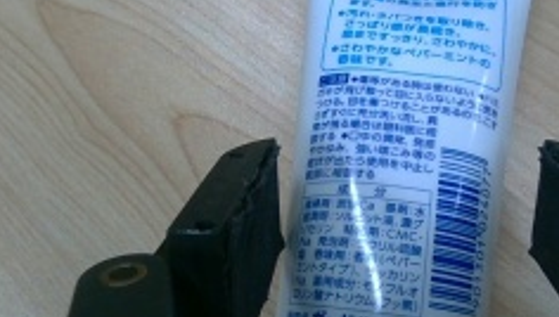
**Which one is more distant from the lens: the spot at pixel (114, 65) or the white toothpaste tube @ (413, 39)? Reply in plain English.**
My answer is the spot at pixel (114, 65).

**Any idea how far the spot at pixel (58, 235) is from the spot at pixel (223, 88)? Reply in plain English.**
Approximately 5.7 centimetres.

**please estimate depth for the spot at pixel (39, 159)
Reply in plain English.**
I'd estimate 14.9 centimetres.

